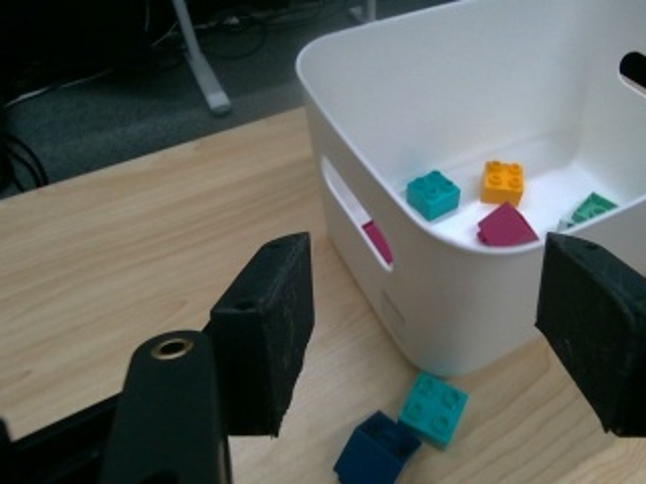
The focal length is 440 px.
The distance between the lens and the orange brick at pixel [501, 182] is 35.9 cm.
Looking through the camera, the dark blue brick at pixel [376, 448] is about 22.6 cm away.
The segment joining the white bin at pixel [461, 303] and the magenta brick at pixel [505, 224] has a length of 15.0 cm.
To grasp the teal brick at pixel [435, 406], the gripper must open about 3.3 cm.
